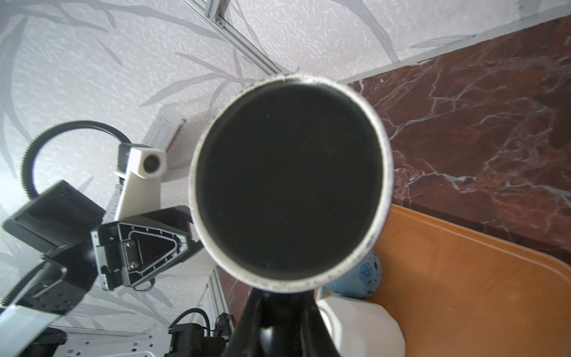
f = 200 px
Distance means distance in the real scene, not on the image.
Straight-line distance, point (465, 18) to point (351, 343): 49.2 centimetres.
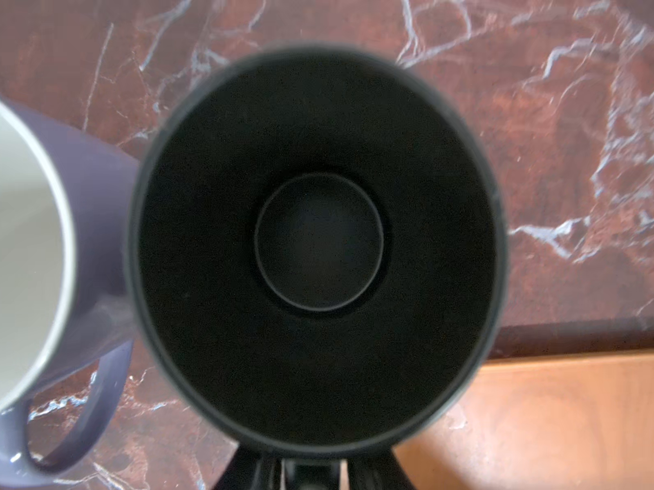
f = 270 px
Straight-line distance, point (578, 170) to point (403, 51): 11.2 centimetres.
